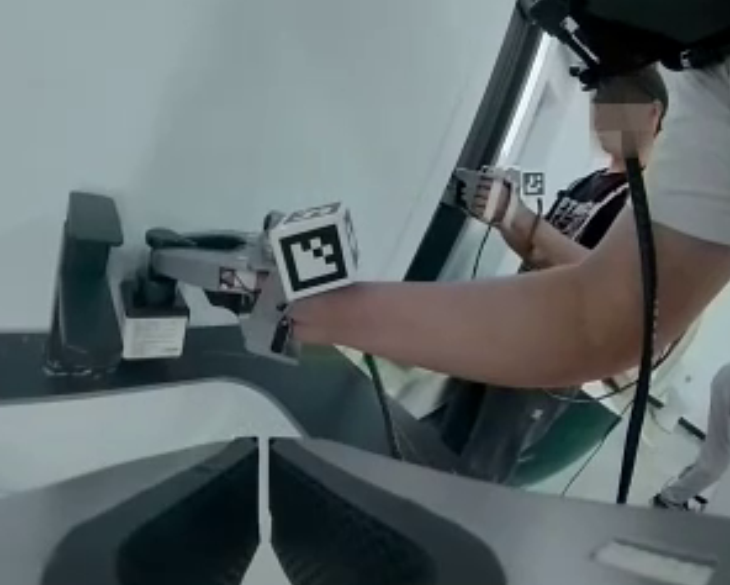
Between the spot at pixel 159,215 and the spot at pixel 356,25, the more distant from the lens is the spot at pixel 356,25.
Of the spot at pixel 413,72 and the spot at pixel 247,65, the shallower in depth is the spot at pixel 247,65.
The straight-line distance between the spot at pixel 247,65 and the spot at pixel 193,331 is 34.5 cm.
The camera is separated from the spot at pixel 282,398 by 44.7 cm.
